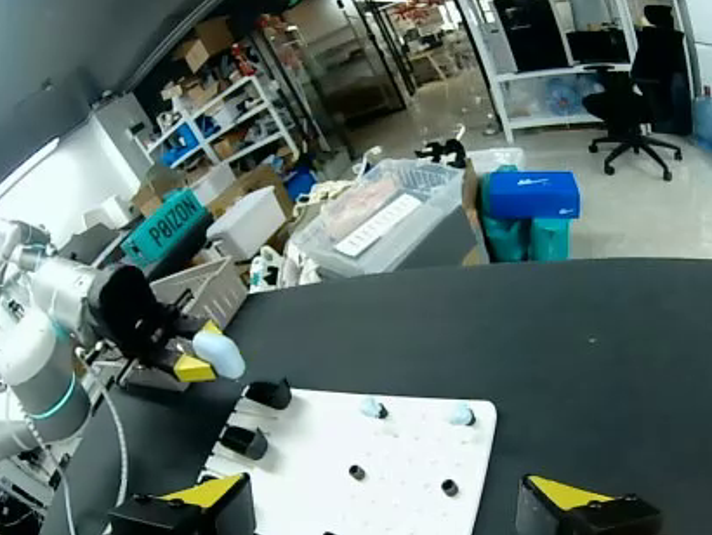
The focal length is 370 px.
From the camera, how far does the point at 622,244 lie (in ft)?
4.399

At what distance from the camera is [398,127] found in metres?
4.342

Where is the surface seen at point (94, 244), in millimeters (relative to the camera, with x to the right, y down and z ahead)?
(-3088, -459, 3564)

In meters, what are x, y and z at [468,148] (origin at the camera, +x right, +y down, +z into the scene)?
(0.921, -1.055, 2.935)

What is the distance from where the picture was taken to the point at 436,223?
0.789 meters

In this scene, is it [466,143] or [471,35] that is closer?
[471,35]

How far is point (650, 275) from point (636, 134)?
7.429 ft

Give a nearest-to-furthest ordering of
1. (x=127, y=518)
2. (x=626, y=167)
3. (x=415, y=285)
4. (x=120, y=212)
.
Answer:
(x=127, y=518) < (x=415, y=285) < (x=626, y=167) < (x=120, y=212)

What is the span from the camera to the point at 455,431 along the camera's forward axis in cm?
25.9

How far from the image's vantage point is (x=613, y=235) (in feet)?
4.625

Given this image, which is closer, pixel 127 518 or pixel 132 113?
pixel 127 518

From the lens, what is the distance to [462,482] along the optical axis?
22.2 centimetres

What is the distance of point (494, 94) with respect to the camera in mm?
2652

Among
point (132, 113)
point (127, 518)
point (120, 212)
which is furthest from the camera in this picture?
point (132, 113)

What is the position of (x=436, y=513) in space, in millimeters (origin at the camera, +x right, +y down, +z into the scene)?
(56, 171, 211)

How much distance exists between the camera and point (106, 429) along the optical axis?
539 millimetres

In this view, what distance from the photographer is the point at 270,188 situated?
6.600 ft

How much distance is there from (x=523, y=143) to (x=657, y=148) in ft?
3.539

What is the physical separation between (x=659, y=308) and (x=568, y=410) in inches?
5.89

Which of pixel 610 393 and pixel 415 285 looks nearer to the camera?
pixel 610 393

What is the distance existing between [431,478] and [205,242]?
1.569 meters

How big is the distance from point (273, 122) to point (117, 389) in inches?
132.66

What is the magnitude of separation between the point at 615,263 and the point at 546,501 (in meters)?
0.357
